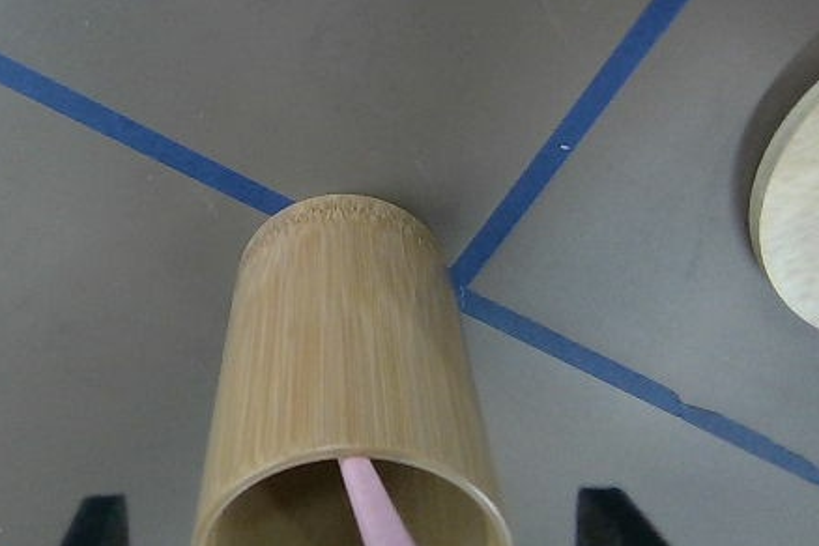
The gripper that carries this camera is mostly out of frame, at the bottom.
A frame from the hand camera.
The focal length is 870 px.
From the hand camera's perspective, the cup at x=344, y=361 is offset from the gripper centerline by 0.9cm up.
In the pointing direction, the distance still to close between the jaws and the cup at x=344, y=361 is 7.1cm.
